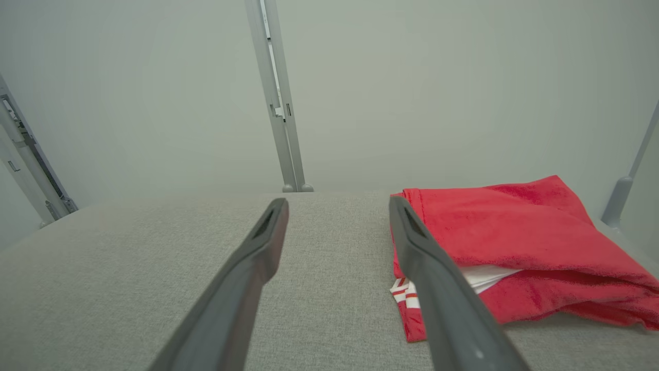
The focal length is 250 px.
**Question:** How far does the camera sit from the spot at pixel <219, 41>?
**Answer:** ~710 millimetres.

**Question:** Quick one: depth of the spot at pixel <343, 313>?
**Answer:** ~255 millimetres.

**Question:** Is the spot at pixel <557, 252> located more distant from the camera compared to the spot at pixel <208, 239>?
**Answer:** No.

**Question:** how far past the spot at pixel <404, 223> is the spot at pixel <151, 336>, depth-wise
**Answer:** ~162 millimetres.

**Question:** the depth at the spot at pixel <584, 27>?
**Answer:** ~552 millimetres.

